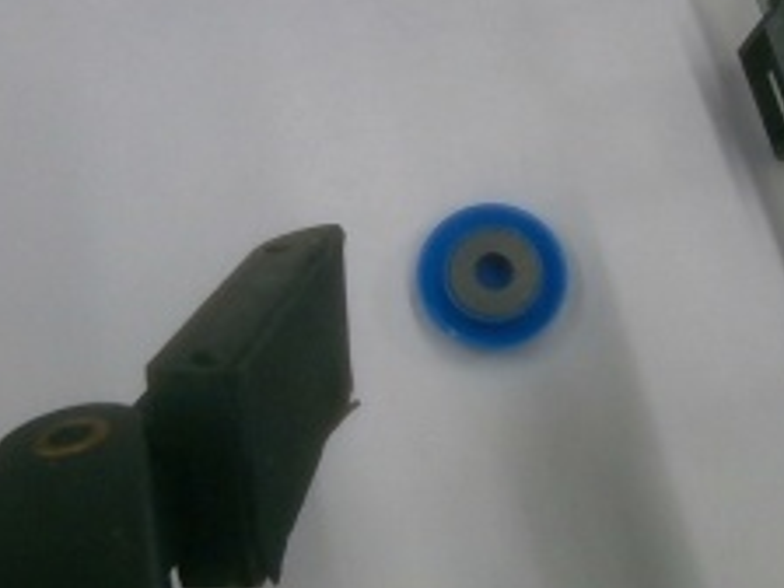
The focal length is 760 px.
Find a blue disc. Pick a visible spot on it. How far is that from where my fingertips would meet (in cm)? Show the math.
Where the fingertips would meet: pixel (569, 268), depth: about 11.2 cm
Blue disc: pixel (491, 267), depth: about 14.9 cm
Ahead = object depth - fingertip depth = 14.9 - 11.2 = 3.7 cm
Right of the fingertips: about -1.2 cm
Down from the fingertips: about 0.2 cm
Total distance = sqrt(ahead^2 + right^2 + down^2) = sqrt(3.7^2 + (-1.2)^2 + 0.2^2) = 3.9 cm
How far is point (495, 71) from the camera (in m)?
0.170
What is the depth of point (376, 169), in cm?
16.1
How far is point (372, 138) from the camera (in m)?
0.163
